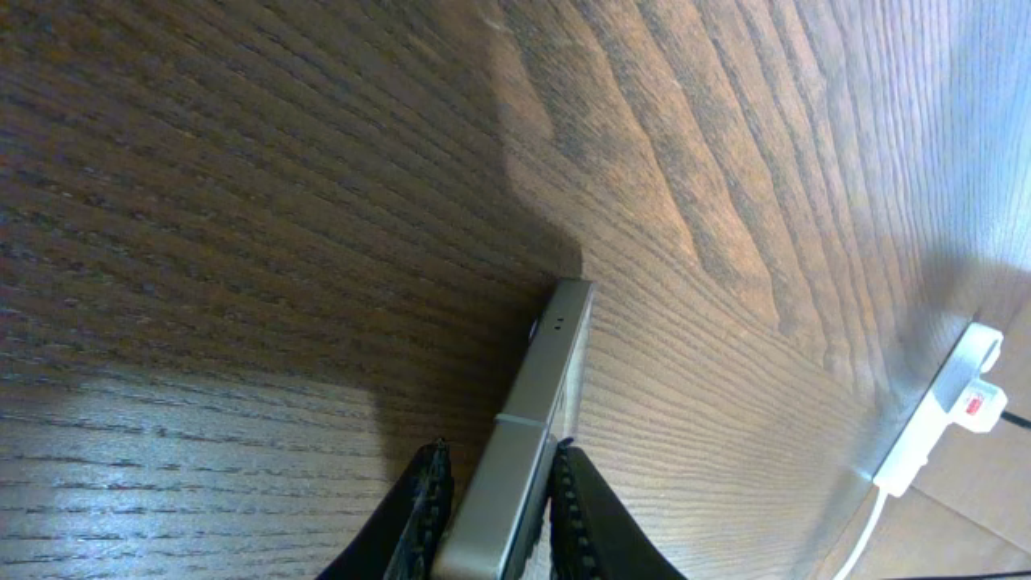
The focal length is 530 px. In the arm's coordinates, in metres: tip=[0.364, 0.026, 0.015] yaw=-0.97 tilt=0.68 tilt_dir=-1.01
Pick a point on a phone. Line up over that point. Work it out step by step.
Phone: pixel (538, 363)
Spot straight below the gripper: (514, 476)
Error right in the picture ≈ 0.012 m
Error up in the picture ≈ 0.016 m
Picture right, in the arm's axes = (cos(yaw), sin(yaw)) = (cos(-0.97), sin(-0.97)) = (0.565, -0.825)
Picture up, in the arm's axes = (-sin(yaw), cos(yaw)) = (0.825, 0.565)
Move = error right × picture right + error up × picture up = 0.012 × (0.565, -0.825) + 0.016 × (0.825, 0.565) = (0.020, -0.001) m
New position = tip + move = (0.364, 0.026) + (0.020, -0.001) = (0.384, 0.025) m
Length of the move = √(0.020² + (-0.001)²) = 0.02002 m
Lined up already (within 0.02 m)? 0.02002 ≥ 0.02, so no
